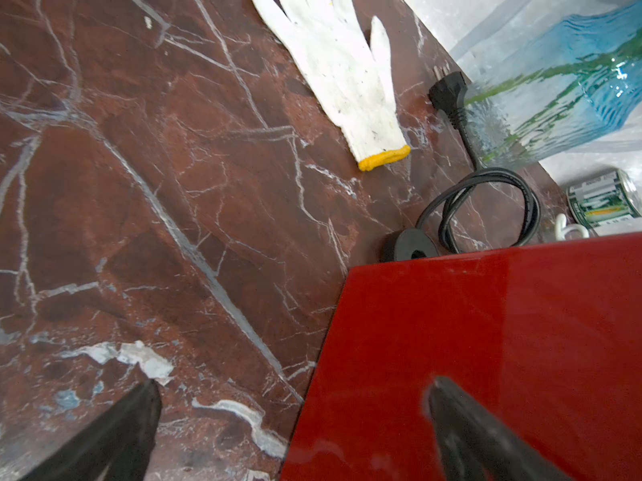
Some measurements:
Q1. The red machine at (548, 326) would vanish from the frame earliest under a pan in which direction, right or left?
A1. left

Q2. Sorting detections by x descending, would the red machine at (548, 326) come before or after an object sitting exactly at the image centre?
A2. before

